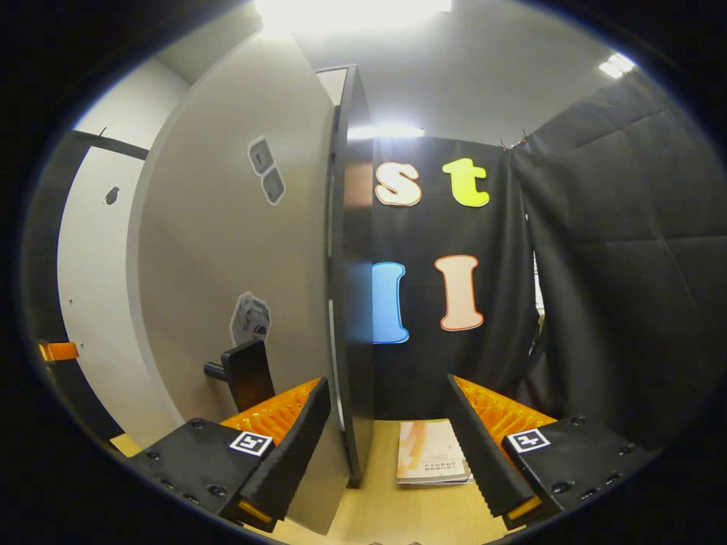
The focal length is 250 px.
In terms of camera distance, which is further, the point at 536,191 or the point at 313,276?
the point at 536,191

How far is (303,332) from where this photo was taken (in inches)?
9.37

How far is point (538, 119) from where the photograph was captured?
68.7cm

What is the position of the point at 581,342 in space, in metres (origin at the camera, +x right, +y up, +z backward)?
(0.629, -0.231, -0.463)

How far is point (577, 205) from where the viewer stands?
1.576 feet

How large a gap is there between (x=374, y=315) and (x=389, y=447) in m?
0.512

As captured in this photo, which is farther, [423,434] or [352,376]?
[423,434]

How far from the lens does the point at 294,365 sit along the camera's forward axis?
214 mm

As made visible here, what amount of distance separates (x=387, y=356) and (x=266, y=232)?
725mm

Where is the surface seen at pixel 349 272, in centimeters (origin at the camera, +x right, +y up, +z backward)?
(-2.0, 0.1, -33.9)

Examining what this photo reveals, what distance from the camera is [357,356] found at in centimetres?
39.3

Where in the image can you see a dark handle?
(243,371)

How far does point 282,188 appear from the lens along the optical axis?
0.200m

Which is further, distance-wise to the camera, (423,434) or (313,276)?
(423,434)

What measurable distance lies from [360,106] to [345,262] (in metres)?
0.356

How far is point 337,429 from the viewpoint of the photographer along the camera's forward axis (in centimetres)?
31.2

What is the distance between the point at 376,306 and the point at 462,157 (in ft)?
2.665

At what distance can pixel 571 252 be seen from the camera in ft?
1.758
